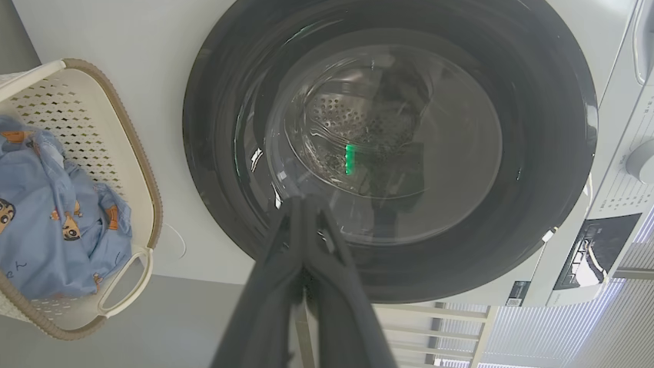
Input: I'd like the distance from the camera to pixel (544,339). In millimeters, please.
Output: It's about 2150 mm away.
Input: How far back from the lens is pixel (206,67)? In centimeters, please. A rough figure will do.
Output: Close to 40 cm.
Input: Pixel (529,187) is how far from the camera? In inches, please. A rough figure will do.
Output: Maybe 18 in.
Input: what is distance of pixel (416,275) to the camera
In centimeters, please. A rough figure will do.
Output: Depth: 55 cm.
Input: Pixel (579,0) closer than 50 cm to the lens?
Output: yep
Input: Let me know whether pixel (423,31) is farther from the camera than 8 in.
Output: yep
